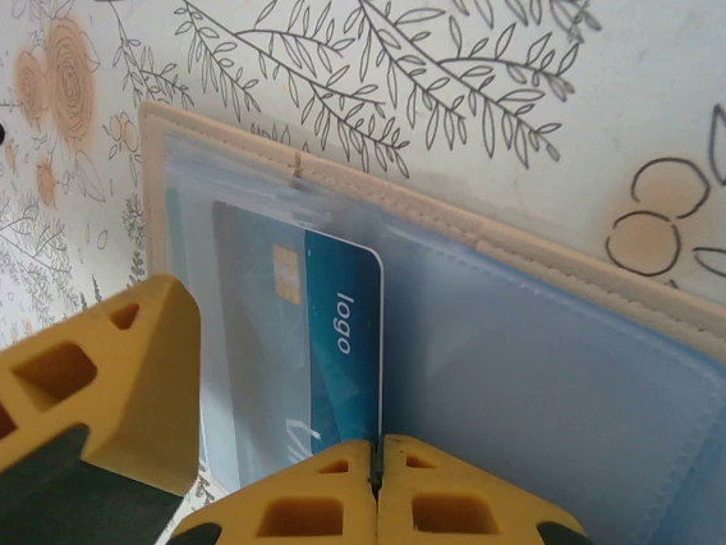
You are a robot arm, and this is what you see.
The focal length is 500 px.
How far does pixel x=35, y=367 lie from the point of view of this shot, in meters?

Roughly 0.083 m.

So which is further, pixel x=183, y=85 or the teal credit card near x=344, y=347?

My answer is pixel x=183, y=85.

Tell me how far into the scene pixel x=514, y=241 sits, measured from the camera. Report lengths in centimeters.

8.1 cm, roughly.

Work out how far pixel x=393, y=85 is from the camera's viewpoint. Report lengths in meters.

Pixel x=393, y=85 sits about 0.092 m away.

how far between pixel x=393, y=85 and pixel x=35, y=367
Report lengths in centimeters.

My estimate is 7.8 cm.

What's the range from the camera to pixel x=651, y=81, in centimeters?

Approximately 6.5 cm.

